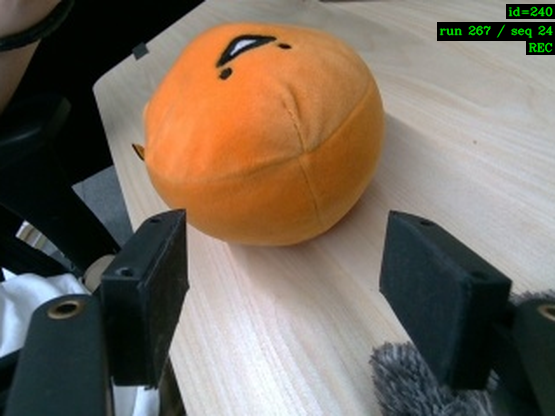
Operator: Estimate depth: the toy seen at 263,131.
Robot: 14.5 cm
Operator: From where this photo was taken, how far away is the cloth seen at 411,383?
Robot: 13.4 cm
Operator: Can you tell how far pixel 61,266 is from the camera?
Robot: 136.5 cm
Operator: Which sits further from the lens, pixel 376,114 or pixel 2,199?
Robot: Pixel 2,199
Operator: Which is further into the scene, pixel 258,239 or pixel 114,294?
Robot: Pixel 258,239
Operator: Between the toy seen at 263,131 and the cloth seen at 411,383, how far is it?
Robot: 10.4 cm
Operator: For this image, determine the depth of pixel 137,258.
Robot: 7.6 cm
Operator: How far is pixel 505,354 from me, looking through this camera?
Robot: 7.0 cm
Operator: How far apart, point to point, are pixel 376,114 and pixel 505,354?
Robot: 12.0 cm
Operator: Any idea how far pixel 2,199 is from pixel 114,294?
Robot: 47.1 cm
